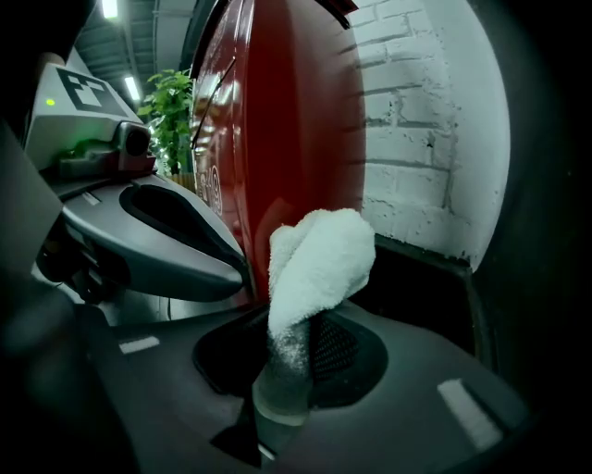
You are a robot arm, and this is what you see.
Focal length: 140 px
Does pixel (x=394, y=195) or pixel (x=225, y=282) sit farther from the camera? Answer: pixel (x=394, y=195)
Does pixel (x=415, y=228) or pixel (x=281, y=354) sit farther from the camera? Answer: pixel (x=415, y=228)
From the camera, how far is pixel (x=324, y=289) (centimeters)? Answer: 8.4
Please report the distance between the lens and pixel (x=302, y=304). Measure in centimeters. Answer: 8.3
From where this photo was taken, how far away is pixel (x=297, y=344) (centimeters)? Answer: 8.2
I'm wondering how far pixel (x=281, y=354) is from pixel (x=394, y=195). Measure in centimeters. Answer: 26.2
